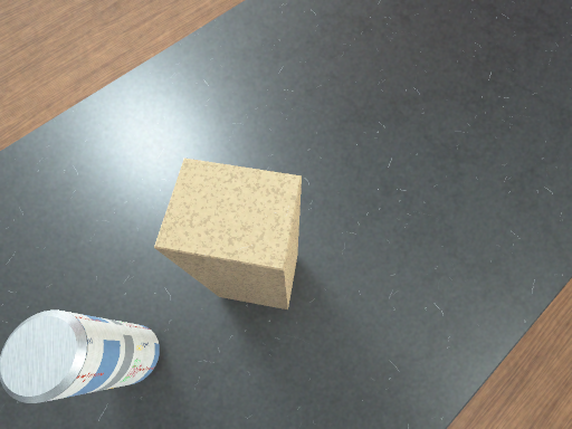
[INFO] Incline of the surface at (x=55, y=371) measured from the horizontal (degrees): 0
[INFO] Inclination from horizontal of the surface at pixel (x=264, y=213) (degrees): 0
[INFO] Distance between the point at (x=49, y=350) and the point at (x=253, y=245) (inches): 5.7
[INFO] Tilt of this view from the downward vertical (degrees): 22
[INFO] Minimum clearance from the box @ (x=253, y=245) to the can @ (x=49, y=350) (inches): 2.7
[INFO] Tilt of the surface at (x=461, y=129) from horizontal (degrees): 0
